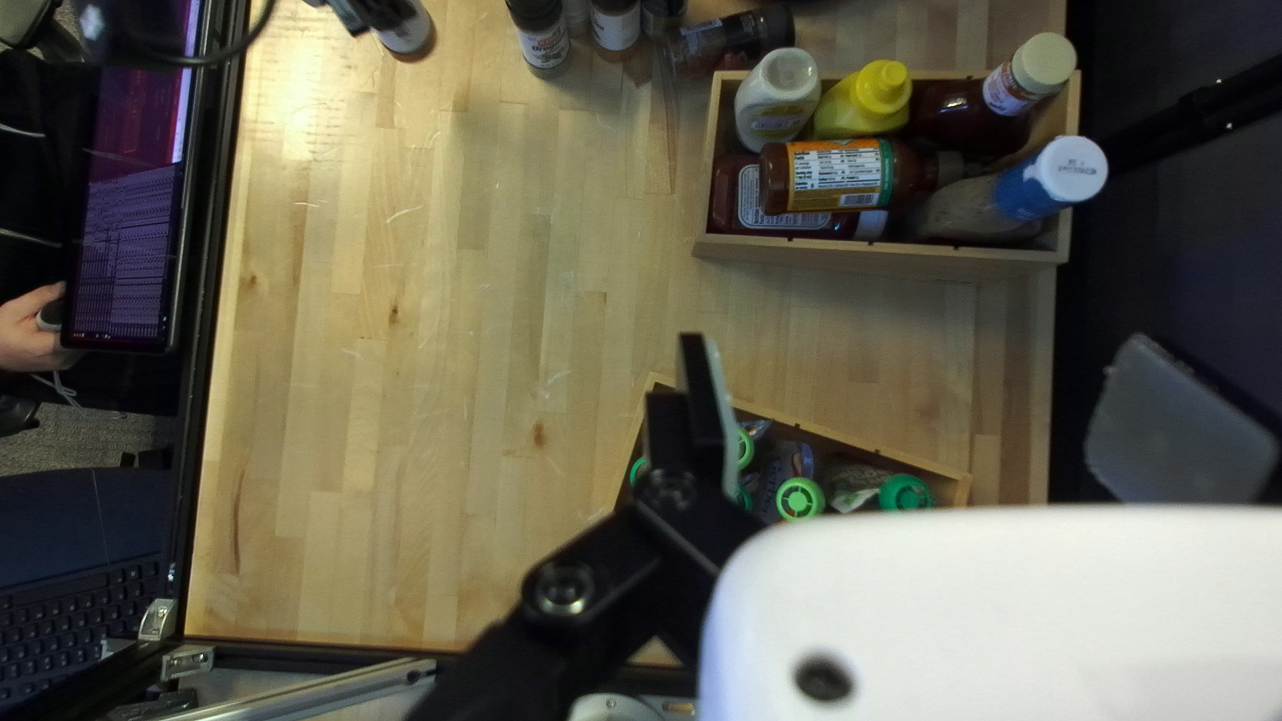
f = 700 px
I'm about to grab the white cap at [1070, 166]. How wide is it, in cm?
4.3 cm.
